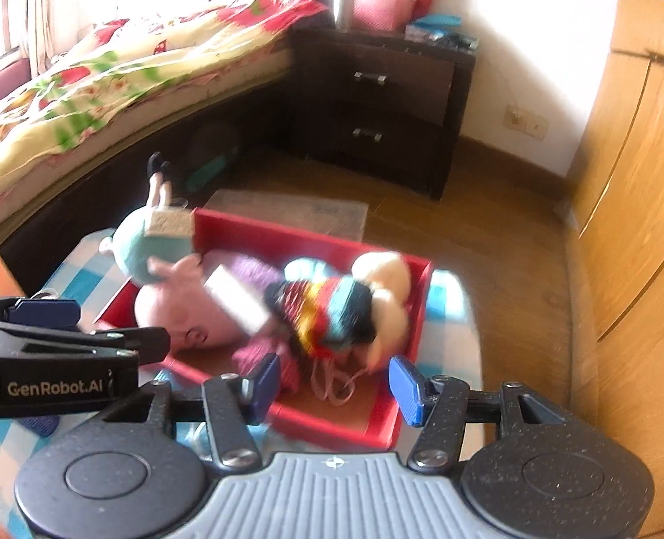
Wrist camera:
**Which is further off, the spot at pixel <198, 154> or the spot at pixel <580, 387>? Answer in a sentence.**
Of the spot at pixel <198, 154> and the spot at pixel <580, 387>, the more remote from the camera is the spot at pixel <198, 154>.

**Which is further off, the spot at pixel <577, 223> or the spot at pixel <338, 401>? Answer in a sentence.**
Of the spot at pixel <577, 223> and the spot at pixel <338, 401>, the more remote from the camera is the spot at pixel <577, 223>.

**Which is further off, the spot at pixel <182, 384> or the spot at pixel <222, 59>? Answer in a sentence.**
Of the spot at pixel <182, 384> and the spot at pixel <222, 59>, the more remote from the camera is the spot at pixel <222, 59>.

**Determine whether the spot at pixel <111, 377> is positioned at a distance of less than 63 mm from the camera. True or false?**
False.

